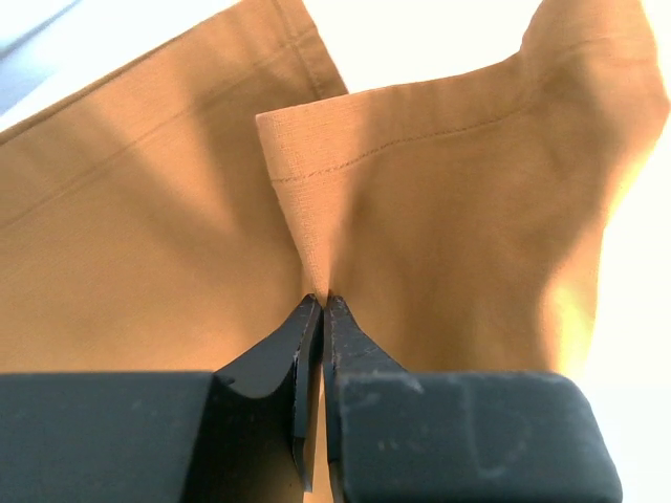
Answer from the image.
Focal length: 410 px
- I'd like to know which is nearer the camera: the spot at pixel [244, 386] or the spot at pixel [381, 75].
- the spot at pixel [244, 386]
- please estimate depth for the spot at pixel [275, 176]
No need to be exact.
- 15 cm
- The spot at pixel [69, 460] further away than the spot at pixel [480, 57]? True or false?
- false
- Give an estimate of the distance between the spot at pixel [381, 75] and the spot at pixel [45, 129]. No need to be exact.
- 12 cm
